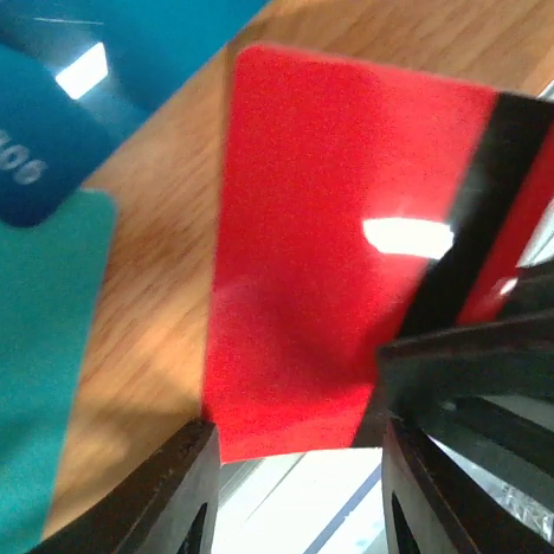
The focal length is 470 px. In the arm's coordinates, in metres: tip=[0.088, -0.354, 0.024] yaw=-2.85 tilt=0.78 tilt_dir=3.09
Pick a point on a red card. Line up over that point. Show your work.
Red card: pixel (355, 159)
Where the gripper would land: (278, 422)
Error right in the image ~ 0.016 m
Error up in the image ~ 0.056 m
Image right, in the arm's axes = (cos(yaw), sin(yaw)) = (cos(-2.85), sin(-2.85)) = (-0.958, -0.287)
Image up, in the arm's axes = (-sin(yaw), cos(yaw)) = (0.287, -0.958)
Move = error right * image right + error up * image up = 0.016 * (-0.958, -0.287) + 0.056 * (0.287, -0.958) = (0.001, -0.058) m
Goal = tip + move = (0.088, -0.354) + (0.001, -0.058) = (0.089, -0.412) m
Length of the move = sqrt(0.001**2 + (-0.058)**2) = 0.058 m
Lined up before moving (within 0.02 m)? 0.058 >= 0.02, so no
